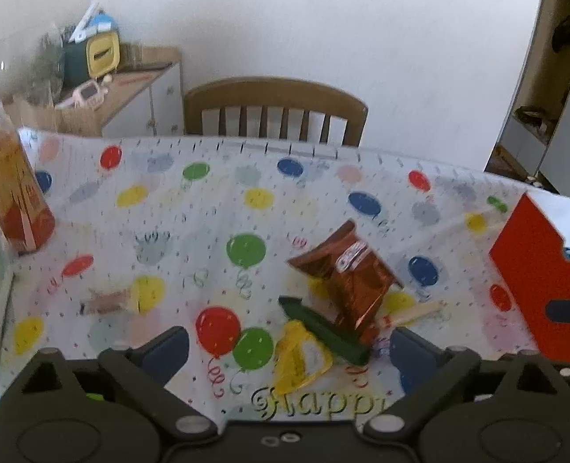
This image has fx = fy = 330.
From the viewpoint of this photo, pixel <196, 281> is 30.2 centimetres away.
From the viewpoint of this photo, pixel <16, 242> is 29.5 centimetres away.
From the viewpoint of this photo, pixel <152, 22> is 86.5 centimetres away.
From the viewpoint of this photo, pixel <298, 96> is 73.8 centimetres away.
